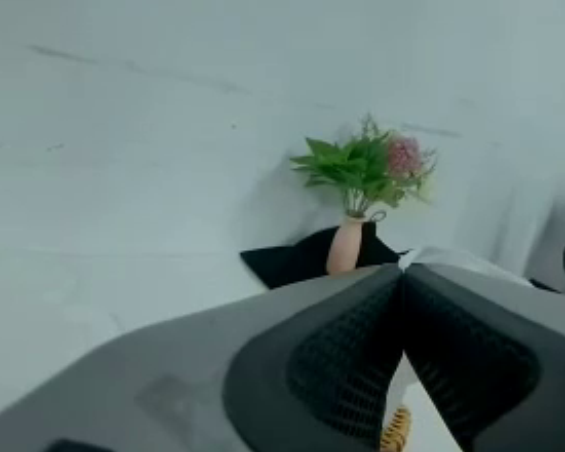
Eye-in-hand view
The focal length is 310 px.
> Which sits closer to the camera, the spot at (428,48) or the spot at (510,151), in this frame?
The spot at (428,48) is closer to the camera.
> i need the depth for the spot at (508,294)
0.074 metres, roughly.
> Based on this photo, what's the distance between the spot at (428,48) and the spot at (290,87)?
Straight line: 0.379 metres.
